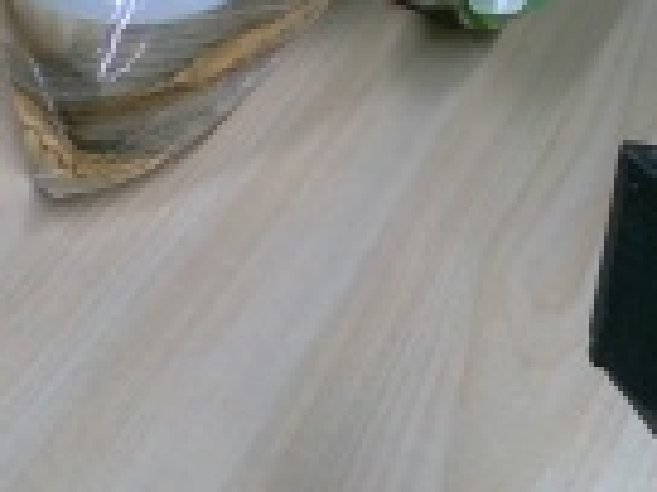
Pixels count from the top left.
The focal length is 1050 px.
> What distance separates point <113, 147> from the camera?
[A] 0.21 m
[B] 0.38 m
A
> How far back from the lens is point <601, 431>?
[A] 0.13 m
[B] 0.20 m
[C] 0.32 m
B
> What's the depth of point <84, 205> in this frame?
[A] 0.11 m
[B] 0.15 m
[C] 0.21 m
C
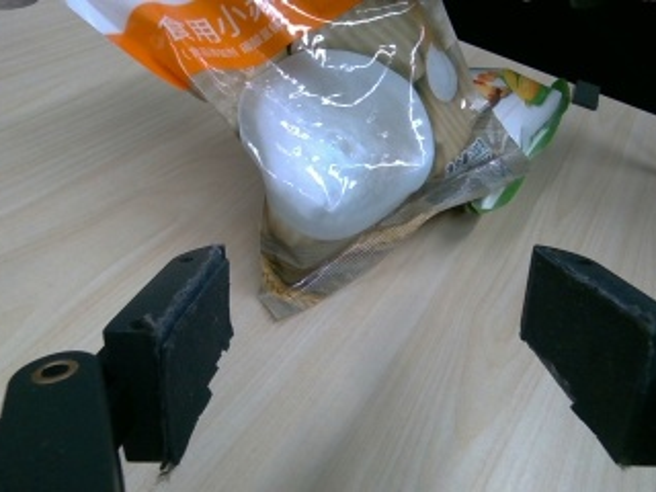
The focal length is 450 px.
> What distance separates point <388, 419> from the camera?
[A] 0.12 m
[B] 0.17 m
B
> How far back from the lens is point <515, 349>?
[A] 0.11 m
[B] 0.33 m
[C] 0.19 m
C
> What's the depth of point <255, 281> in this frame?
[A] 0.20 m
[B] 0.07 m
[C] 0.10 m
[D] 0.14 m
A
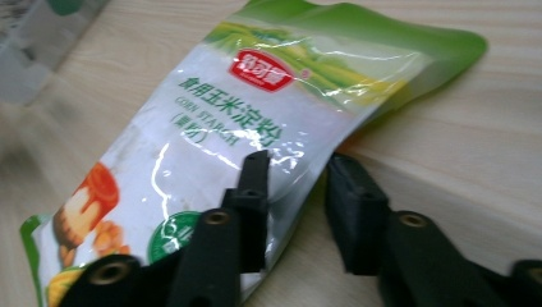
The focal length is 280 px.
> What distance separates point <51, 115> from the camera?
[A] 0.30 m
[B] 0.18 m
A
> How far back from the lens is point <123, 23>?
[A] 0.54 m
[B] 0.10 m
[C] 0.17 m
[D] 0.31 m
D
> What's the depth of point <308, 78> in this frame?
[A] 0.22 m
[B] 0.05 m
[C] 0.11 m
C
